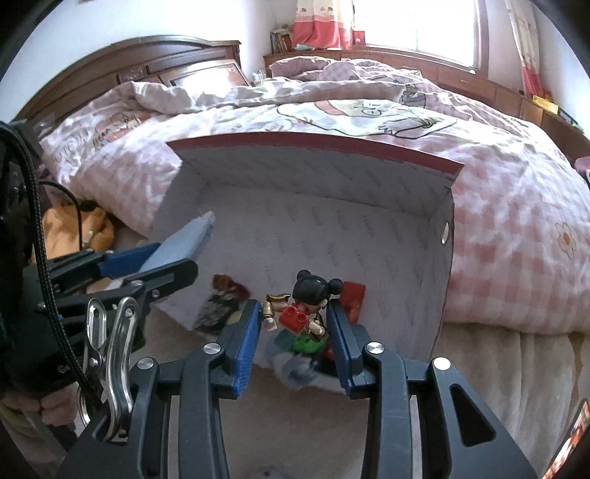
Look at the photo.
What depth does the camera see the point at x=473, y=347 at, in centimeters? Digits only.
15.8
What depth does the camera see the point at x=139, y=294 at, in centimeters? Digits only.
9.4
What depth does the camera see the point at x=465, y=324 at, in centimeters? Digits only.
17.8
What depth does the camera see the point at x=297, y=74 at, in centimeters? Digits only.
86.8
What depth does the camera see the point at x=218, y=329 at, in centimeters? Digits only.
17.8
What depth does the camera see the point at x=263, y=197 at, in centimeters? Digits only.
24.8
